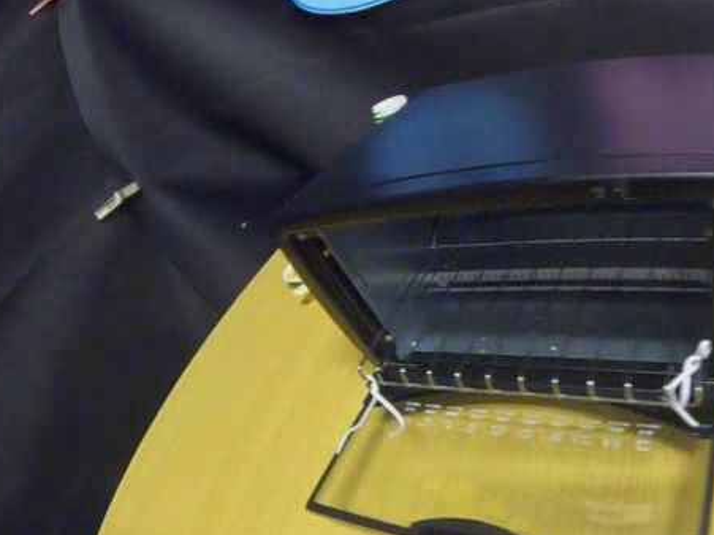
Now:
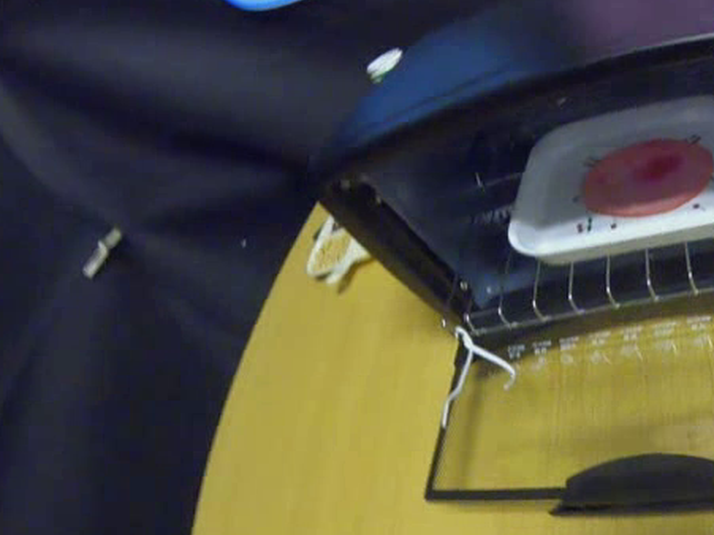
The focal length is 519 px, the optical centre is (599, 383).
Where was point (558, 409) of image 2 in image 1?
[429, 463]
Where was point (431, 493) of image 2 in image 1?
[312, 505]
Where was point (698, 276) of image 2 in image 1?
[565, 382]
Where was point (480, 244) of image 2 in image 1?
[412, 304]
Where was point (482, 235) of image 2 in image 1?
[415, 296]
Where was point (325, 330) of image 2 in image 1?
[284, 331]
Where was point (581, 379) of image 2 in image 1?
[455, 443]
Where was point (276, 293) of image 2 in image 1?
[253, 285]
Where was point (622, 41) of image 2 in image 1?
[528, 170]
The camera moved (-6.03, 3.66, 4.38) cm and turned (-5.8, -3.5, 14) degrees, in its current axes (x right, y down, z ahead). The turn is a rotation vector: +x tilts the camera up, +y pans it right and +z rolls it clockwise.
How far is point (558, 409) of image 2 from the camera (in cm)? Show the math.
In image 1: (429, 463)
Lens distortion: too large to triangulate
Depth by eye ≈ 32.9 cm
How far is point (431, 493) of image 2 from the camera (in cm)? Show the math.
In image 1: (312, 505)
Lens distortion: too large to triangulate
Depth by eye ≈ 32.6 cm
